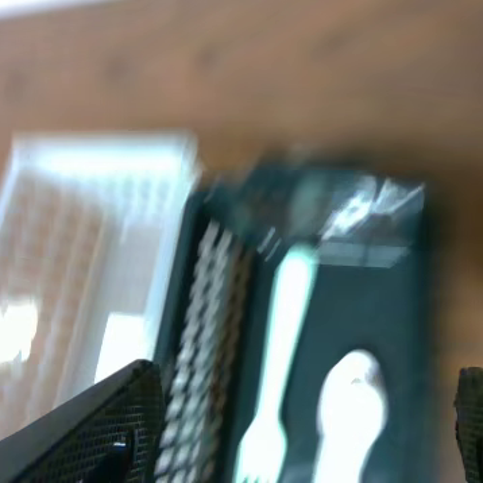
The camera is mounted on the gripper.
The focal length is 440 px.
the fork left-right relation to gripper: left
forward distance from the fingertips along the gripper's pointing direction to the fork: 10.8 cm
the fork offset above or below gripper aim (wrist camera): 13.9 cm down
